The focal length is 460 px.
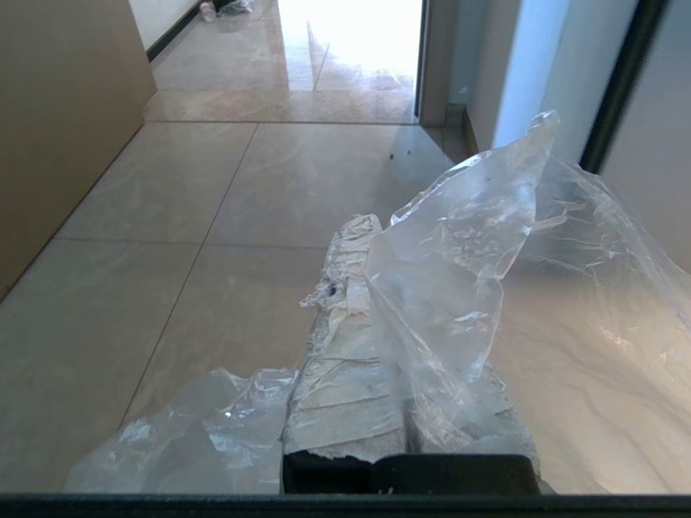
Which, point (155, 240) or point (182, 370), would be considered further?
point (155, 240)

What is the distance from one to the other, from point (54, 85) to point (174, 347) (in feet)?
2.523

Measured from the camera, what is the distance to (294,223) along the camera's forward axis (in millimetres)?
1195

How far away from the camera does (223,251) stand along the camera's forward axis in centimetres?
112.9

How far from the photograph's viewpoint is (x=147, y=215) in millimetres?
1237

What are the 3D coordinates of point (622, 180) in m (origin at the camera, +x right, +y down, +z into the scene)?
(0.495, -0.139, 0.832)

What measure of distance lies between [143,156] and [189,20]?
132.2 cm

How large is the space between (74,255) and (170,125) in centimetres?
64.5

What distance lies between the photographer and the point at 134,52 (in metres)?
1.584

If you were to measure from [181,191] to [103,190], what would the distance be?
0.758ft

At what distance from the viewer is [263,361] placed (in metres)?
0.897

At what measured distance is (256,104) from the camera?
5.521 feet

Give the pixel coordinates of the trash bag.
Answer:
(492, 287)

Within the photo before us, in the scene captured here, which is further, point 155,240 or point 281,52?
point 281,52

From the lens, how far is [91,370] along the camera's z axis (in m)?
0.895

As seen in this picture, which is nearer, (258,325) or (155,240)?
(258,325)

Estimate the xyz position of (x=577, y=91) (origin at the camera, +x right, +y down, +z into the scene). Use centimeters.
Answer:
(38.6, -27.9, 77.5)

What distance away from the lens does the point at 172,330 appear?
3.151 feet
